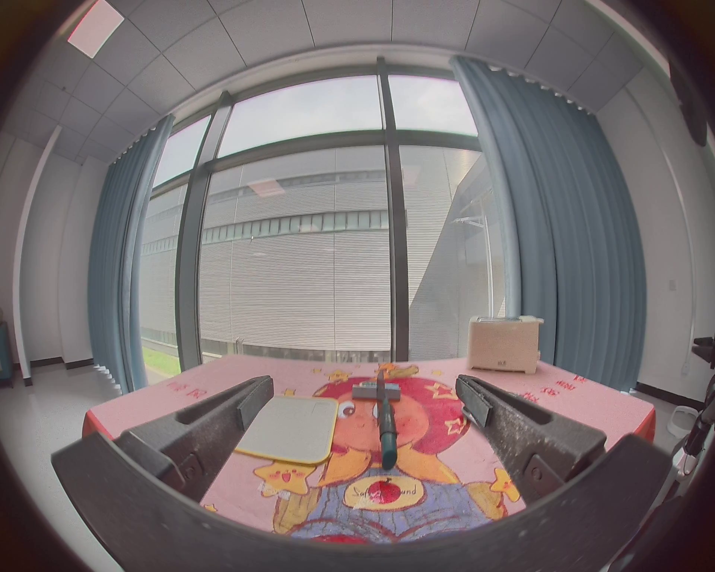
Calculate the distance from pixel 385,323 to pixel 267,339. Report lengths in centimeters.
I get 73.3 cm.
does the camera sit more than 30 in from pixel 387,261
yes
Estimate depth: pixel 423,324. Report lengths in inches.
Maybe 39.8 in.
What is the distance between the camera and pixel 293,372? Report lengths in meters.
It's 0.580 m away.
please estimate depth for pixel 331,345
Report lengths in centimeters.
Looks like 109.0 cm.
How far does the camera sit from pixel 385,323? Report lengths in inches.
It's roughly 41.8 in from the lens.
